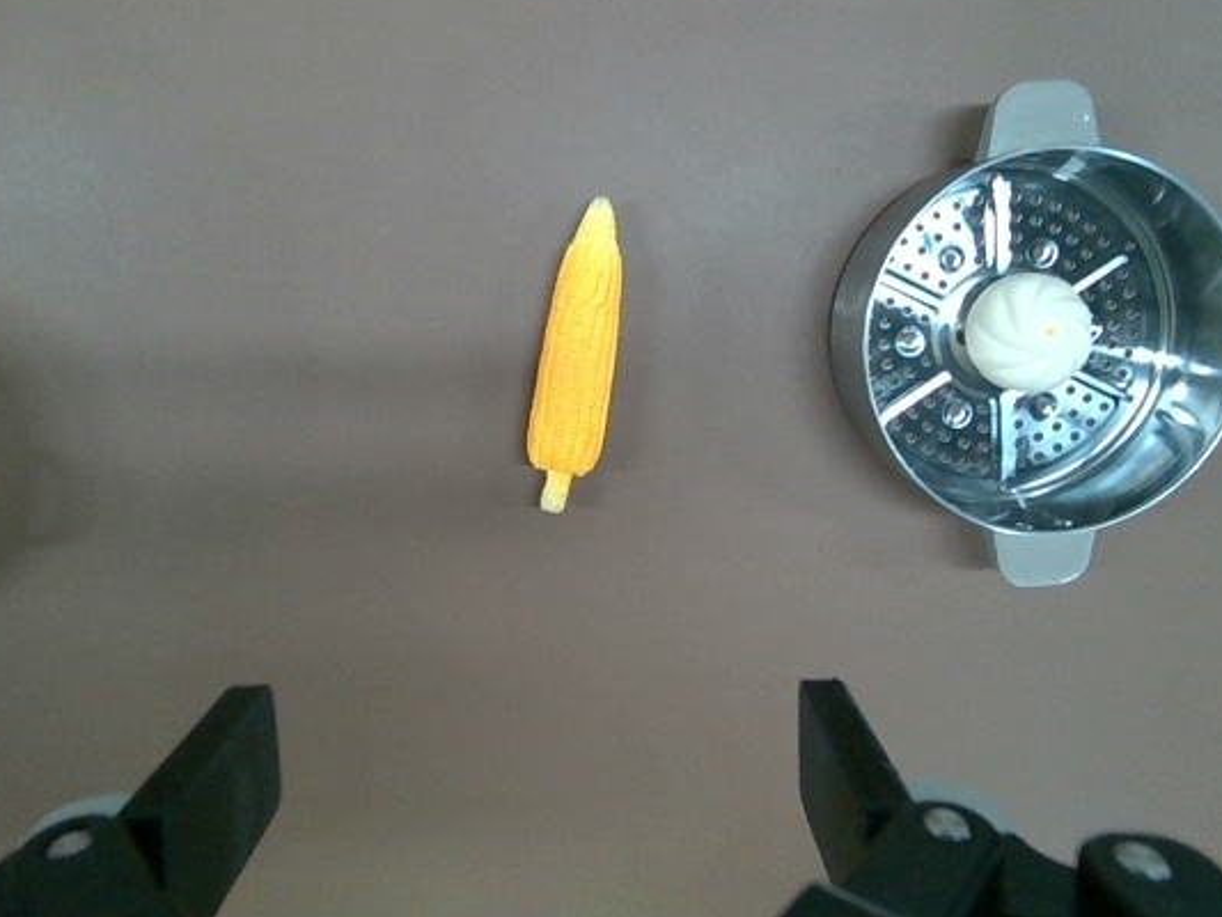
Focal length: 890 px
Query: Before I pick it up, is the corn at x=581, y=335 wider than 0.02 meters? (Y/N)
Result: Y
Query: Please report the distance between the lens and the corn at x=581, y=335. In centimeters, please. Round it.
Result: Approximately 56 centimeters
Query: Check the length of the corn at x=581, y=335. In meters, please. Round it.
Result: Approximately 0.21 meters
